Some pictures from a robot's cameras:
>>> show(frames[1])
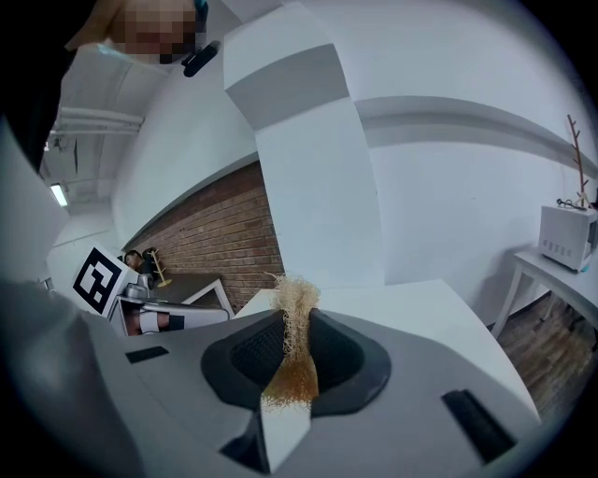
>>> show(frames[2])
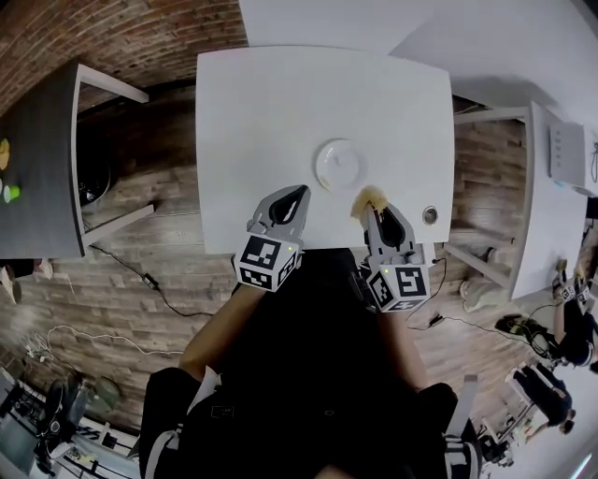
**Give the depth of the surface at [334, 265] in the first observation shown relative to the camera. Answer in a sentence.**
It's about 530 mm away.

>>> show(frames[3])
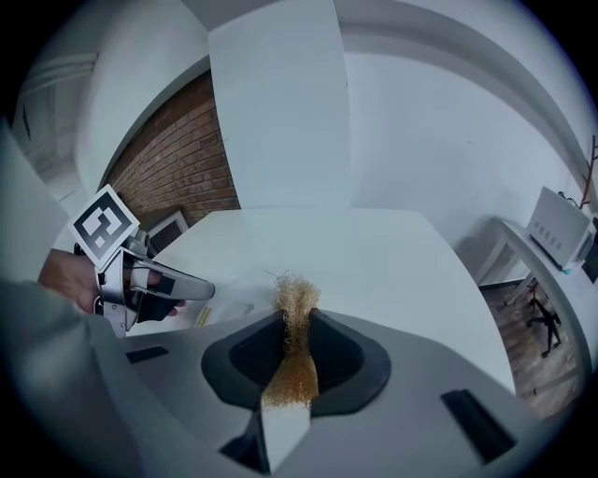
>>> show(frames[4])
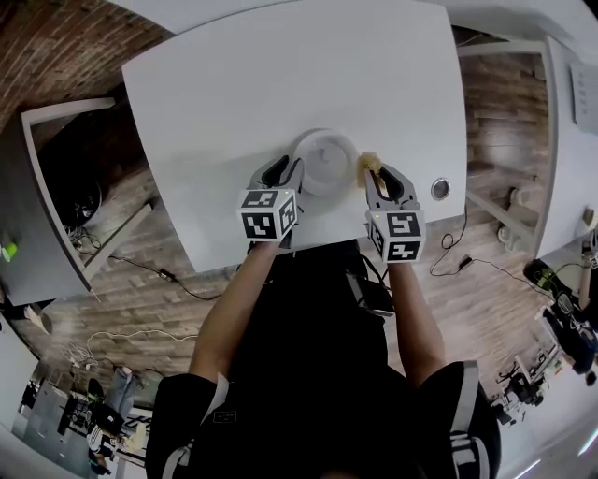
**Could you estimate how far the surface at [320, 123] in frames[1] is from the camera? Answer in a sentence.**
That's 414 mm.

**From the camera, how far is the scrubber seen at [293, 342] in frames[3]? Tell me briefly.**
About 93 mm.

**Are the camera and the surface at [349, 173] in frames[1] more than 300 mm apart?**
yes

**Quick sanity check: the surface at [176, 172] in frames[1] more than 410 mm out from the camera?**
yes

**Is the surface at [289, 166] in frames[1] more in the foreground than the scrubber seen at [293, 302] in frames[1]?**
no

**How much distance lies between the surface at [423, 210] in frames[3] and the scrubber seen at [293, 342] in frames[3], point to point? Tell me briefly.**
About 755 mm, straight-line.

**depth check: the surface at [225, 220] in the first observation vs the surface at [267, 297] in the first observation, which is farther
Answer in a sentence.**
The surface at [225, 220] in the first observation is the more distant one.

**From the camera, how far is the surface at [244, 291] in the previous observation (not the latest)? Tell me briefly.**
220 mm.

